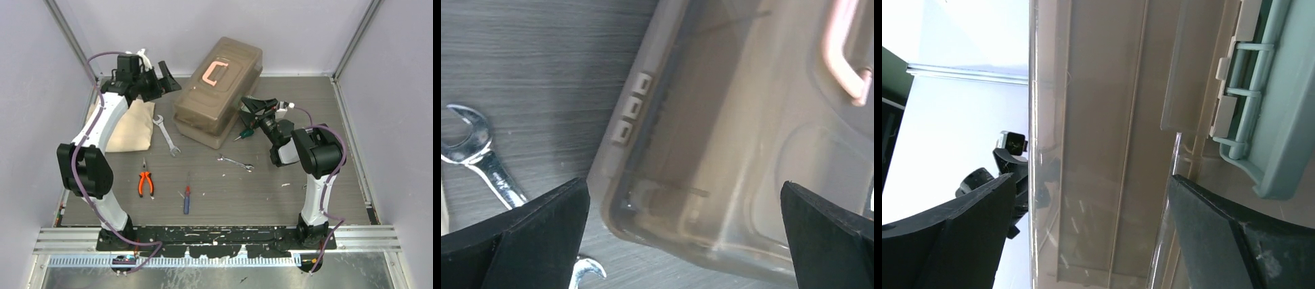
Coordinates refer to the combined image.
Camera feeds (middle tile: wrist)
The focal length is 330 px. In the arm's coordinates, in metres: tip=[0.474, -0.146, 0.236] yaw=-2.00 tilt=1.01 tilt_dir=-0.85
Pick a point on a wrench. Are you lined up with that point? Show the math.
Wrench: at (480, 159)
Spot straight below the gripper: (567, 163)
Error right in the image ≈ -0.075 m
Error up in the image ≈ 0.004 m
Image right, in the arm's axes = (cos(yaw), sin(yaw)) = (cos(-2.00), sin(-2.00)) = (-0.416, -0.909)
Image up, in the arm's axes = (-sin(yaw), cos(yaw)) = (0.909, -0.416)
Move = error right * image right + error up * image up = -0.075 * (-0.416, -0.909) + 0.004 * (0.909, -0.416) = (0.035, 0.067) m
New position = tip + move = (0.474, -0.146) + (0.035, 0.067) = (0.509, -0.079) m
Distance to move = sqrt(0.035^2 + 0.067^2) = 0.076 m
Lined up (within 0.02 m)? 0.076 >= 0.02, so no
